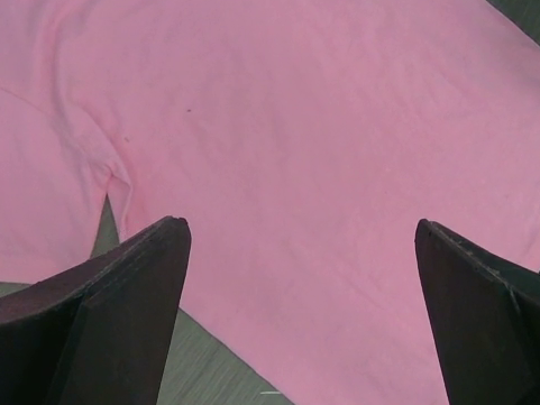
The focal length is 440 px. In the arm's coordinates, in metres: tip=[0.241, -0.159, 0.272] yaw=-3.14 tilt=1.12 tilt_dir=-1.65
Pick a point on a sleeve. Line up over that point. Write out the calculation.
Sleeve: pixel (26, 186)
Where the gripper would land: (251, 258)
Error right in the picture ~ -0.191 m
Error up in the picture ~ 0.057 m
Picture right, in the arm's axes = (cos(yaw), sin(yaw)) = (cos(-3.14), sin(-3.14)) = (-1.000, -0.002)
Picture up, in the arm's axes = (-sin(yaw), cos(yaw)) = (0.002, -1.000)
Move = error right * picture right + error up * picture up = -0.191 * (-1.000, -0.002) + 0.057 * (0.002, -1.000) = (0.191, -0.057) m
Goal = tip + move = (0.241, -0.159) + (0.191, -0.057) = (0.432, -0.216) m
Length of the move = sqrt(0.191**2 + (-0.057)**2) = 0.199 m
Lined up before moving (within 0.02 m)? 0.199 >= 0.02, so no
